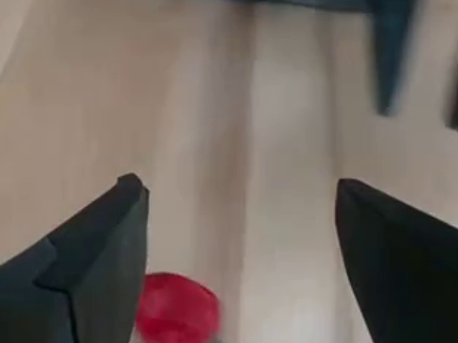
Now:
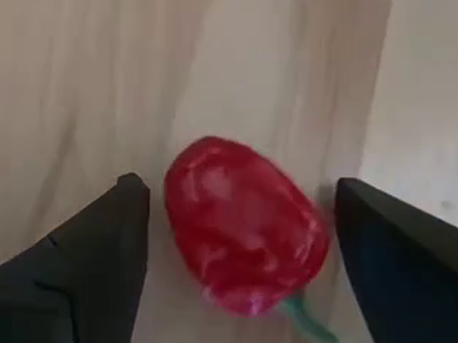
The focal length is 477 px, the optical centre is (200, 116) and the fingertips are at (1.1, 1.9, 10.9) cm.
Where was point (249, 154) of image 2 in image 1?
[183, 279]
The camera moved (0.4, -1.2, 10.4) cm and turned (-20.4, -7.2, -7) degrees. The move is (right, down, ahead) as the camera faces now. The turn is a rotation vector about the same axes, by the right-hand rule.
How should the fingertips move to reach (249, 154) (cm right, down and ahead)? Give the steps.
In image 1: (183, 279)
Lens distortion: small
Corrected for the turn = (183, 279) rotated by (20.4, 7.2, 7) degrees = (234, 104)
Parallax in y = 104 - 154 = -50 px
Pixels from centre = 104 - 116 = -12 px
Depth = (focal length * move down - pixels from centre * move ahead) / parallax = (477 * (-1.2) - (-12) * 10.4) / (-50) = (-572.4 - (-124.8)) / (-50) = -447.6 / (-50) = 9.0 cm
Right of the camera = (x - centre x) * depth / focal length = (249 - 200) * 9.0 / 477 = 0.9 cm
Down from the camera = (y - centre y) * depth / focal length = (154 - 116) * 9.0 / 477 = 0.7 cm
From the fingertips = (right, down, depth) - fingertips = (0.9, 0.7, 9.0) - (1.1, 1.9, 10.9) = (-0.2, -1.2, -1.9) cm
Between the fingers? maybe
